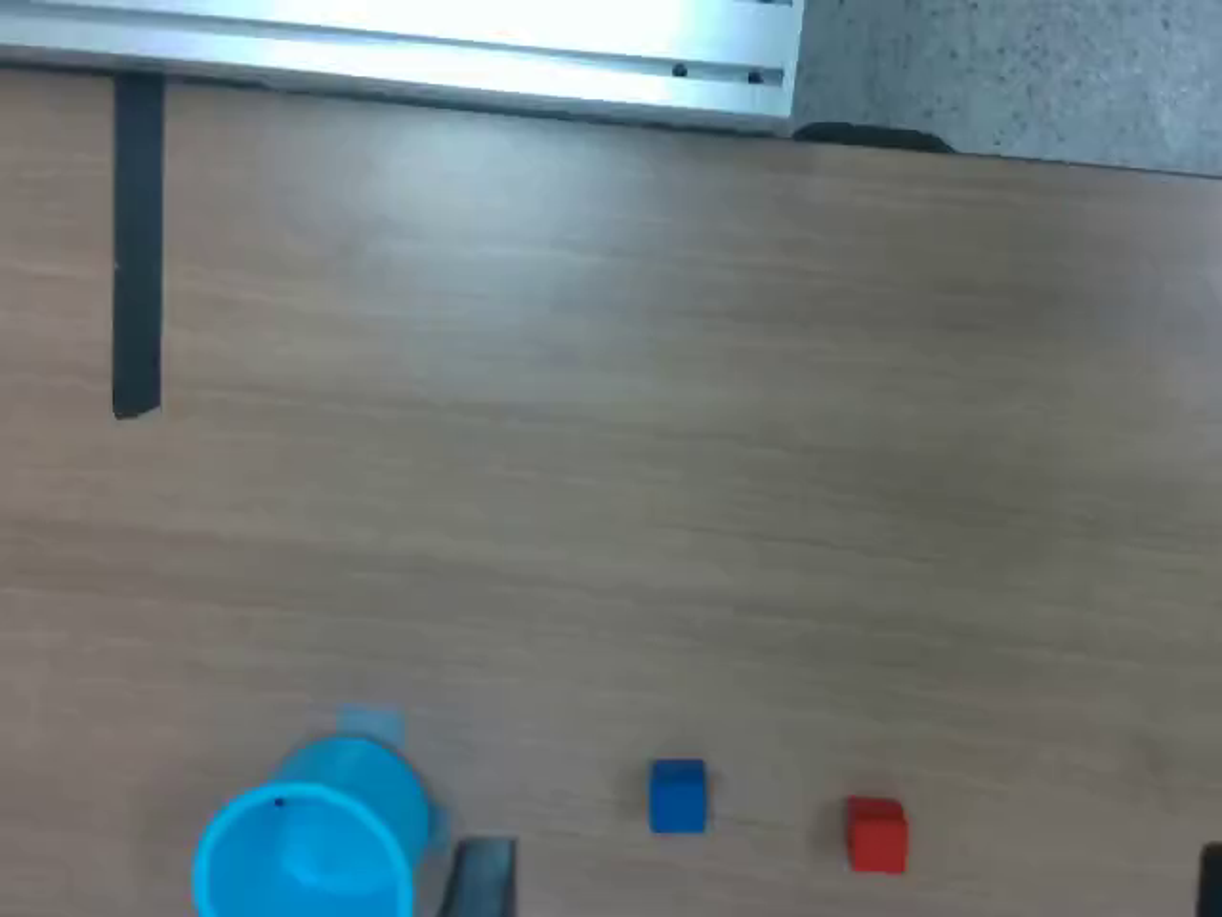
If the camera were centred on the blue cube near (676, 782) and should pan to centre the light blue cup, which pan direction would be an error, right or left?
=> right
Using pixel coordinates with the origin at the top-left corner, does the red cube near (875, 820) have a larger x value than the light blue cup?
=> yes
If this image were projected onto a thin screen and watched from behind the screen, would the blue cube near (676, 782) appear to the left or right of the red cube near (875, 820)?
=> right
